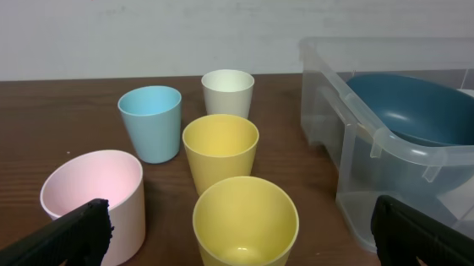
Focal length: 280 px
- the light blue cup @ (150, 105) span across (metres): 0.066
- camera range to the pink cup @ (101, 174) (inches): 10.2
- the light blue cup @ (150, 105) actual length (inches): 3.9
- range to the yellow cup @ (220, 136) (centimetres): 31.8
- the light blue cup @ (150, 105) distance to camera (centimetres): 36.5
